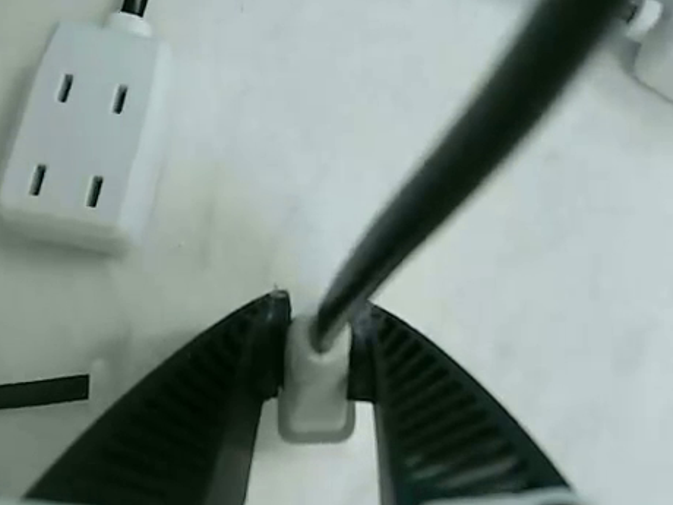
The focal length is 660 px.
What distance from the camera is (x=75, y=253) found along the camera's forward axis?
0.149 m

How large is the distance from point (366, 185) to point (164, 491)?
93mm

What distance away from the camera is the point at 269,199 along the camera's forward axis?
0.511 ft

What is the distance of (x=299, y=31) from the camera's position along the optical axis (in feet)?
0.532

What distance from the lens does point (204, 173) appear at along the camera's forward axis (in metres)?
0.155

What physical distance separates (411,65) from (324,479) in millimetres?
101

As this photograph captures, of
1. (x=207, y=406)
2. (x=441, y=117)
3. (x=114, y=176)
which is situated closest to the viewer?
(x=207, y=406)

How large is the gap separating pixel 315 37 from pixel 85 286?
8.0cm

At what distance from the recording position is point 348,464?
15.0 centimetres

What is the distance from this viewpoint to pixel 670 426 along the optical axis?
0.160 metres

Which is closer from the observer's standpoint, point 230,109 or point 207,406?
point 207,406

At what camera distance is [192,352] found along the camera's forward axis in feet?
0.366

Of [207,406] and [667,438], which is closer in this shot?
[207,406]

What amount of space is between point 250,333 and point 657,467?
0.350 feet

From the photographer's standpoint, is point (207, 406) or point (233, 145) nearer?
point (207, 406)

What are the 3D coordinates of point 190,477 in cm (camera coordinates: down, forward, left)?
(2.9, 8.6, 1.9)

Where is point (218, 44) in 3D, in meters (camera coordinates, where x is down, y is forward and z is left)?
(-0.050, 0.159, 0.029)

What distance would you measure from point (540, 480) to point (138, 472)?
0.169 ft

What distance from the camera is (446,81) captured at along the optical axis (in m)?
0.165

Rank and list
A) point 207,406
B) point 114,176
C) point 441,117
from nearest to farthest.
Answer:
point 207,406, point 114,176, point 441,117

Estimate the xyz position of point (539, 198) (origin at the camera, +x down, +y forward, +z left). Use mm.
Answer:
(-14, 164, -51)

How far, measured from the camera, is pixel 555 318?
160 millimetres
